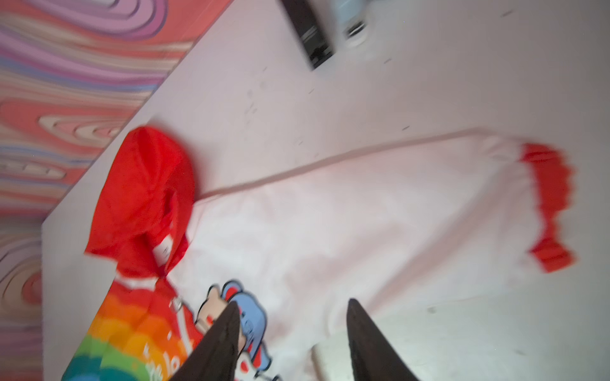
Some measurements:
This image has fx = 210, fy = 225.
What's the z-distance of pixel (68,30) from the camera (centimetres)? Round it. 33
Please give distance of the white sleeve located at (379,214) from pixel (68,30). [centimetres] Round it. 51
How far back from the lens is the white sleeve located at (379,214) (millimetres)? 208
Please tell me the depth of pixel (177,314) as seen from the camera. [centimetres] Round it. 31
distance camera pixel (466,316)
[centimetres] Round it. 17
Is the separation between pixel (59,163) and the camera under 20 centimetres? no
